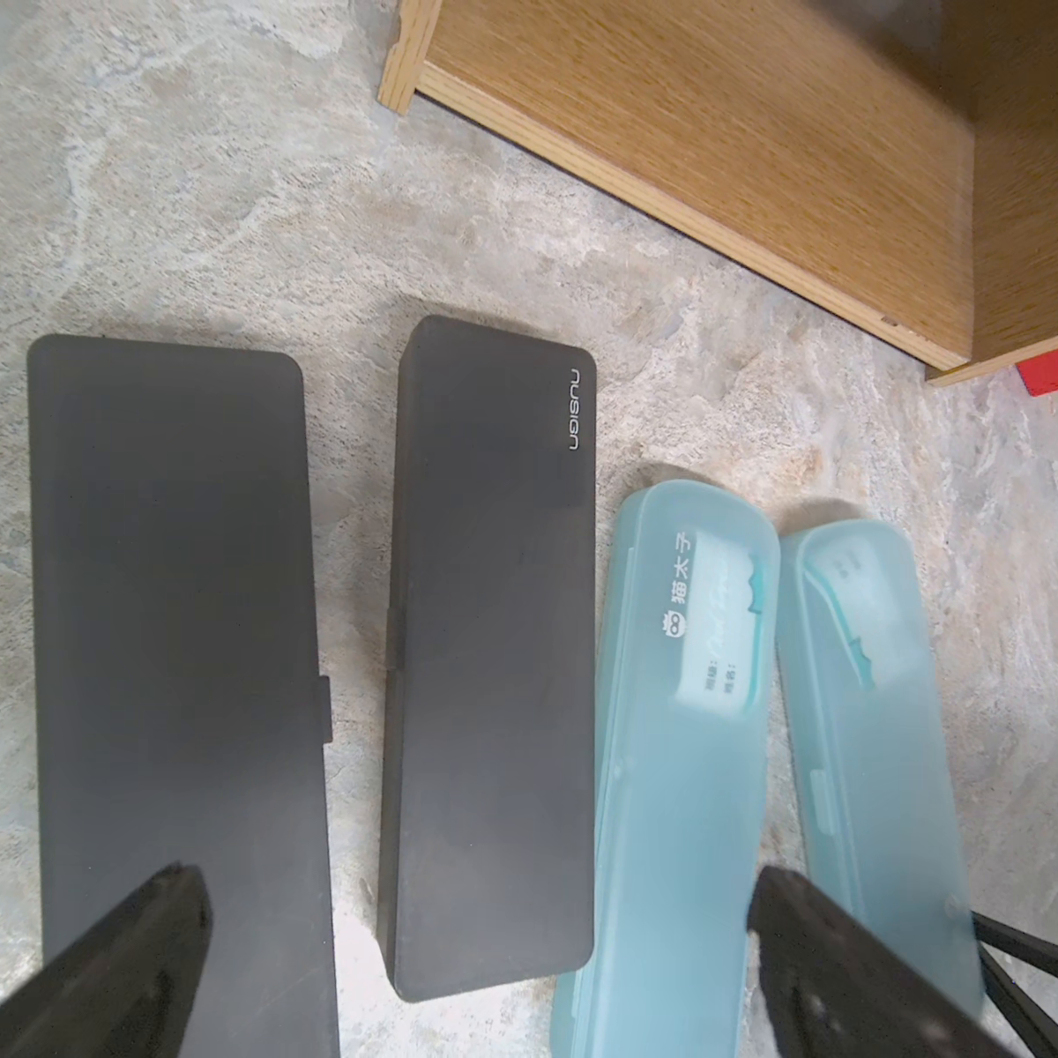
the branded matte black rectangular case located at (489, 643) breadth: 7.0 cm.
